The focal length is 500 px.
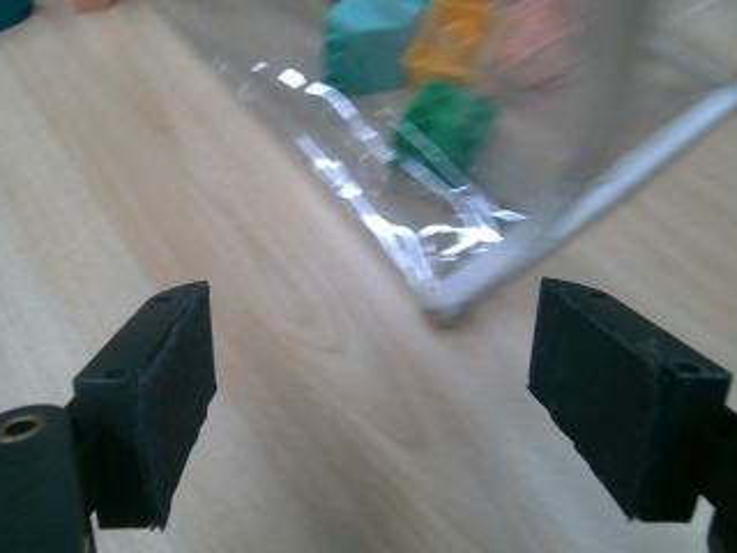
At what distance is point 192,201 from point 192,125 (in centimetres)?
4.2

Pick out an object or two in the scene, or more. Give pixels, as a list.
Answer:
- clear bag (397, 217)

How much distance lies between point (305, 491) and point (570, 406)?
8.0cm

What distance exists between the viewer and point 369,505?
0.137 metres

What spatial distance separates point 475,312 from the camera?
0.561 ft

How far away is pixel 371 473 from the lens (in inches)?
5.55

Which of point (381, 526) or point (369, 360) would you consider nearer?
point (381, 526)

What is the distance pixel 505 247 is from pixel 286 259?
0.073 m

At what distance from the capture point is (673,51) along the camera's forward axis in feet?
0.854

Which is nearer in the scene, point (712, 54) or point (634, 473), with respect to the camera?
point (634, 473)

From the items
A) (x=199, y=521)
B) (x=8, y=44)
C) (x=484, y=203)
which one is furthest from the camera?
(x=8, y=44)

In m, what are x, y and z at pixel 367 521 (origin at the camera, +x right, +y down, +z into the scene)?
(-0.001, 0.066, 0.134)

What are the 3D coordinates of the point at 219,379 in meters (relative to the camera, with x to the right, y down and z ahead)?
(-0.046, 0.031, 0.151)

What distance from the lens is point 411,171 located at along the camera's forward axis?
200 millimetres

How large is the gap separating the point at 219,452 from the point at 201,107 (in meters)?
0.146

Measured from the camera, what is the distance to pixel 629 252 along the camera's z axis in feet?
0.623

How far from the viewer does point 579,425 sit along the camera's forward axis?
3.39 inches

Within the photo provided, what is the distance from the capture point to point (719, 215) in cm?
20.4
